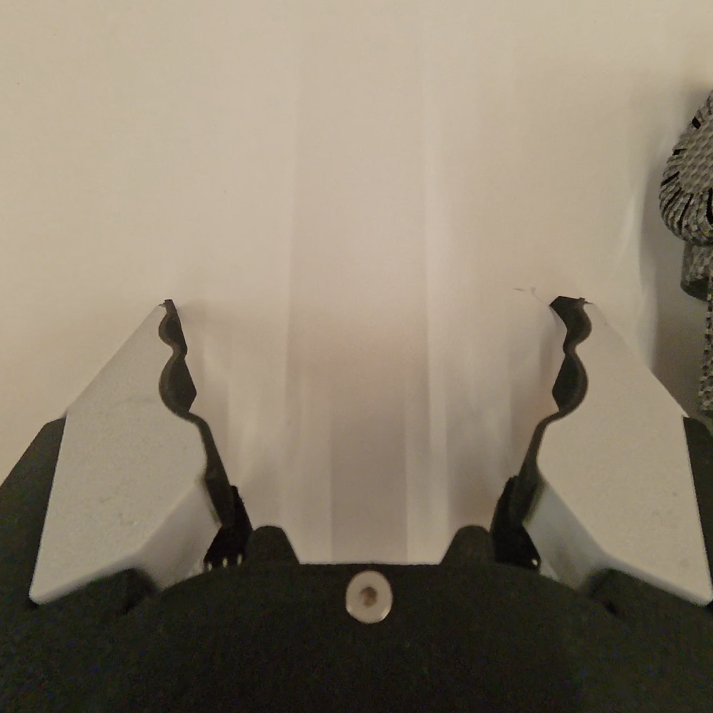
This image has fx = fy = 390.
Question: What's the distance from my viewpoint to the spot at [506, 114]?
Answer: 14.6 cm

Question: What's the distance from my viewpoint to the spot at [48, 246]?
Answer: 15.1 cm

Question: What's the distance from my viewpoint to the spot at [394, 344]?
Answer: 14.1 cm

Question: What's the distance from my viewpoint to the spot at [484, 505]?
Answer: 13.4 cm

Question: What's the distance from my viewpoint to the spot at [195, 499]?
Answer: 6.9 cm

